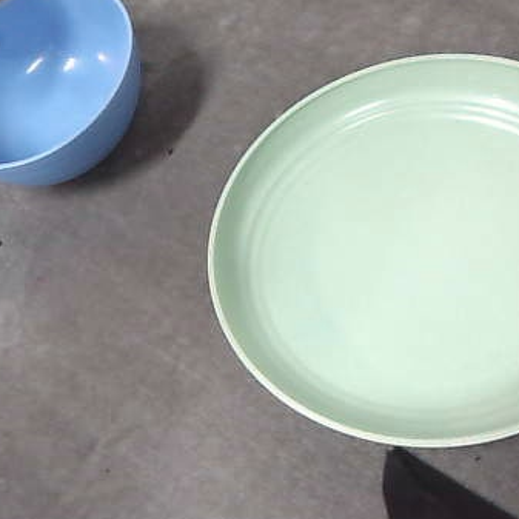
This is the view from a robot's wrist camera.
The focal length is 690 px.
Find how much the bowl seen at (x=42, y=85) is above or below the end effector axis, per the wrist camera.
(1) up by 0.041 meters (2) down by 0.041 meters
Answer: 1
my fingertips and the plate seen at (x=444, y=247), less than 0.6 meters apart?
(1) Yes (2) No
Answer: 1
Determine if the end effector, advanced 0.8 meters along its pointing direction, would still be short of the bowl.
(1) Yes (2) No
Answer: 2
What side-to-side motion aligns the claw with the bowl?
(1) left by 0.097 meters (2) right by 0.097 meters
Answer: 1
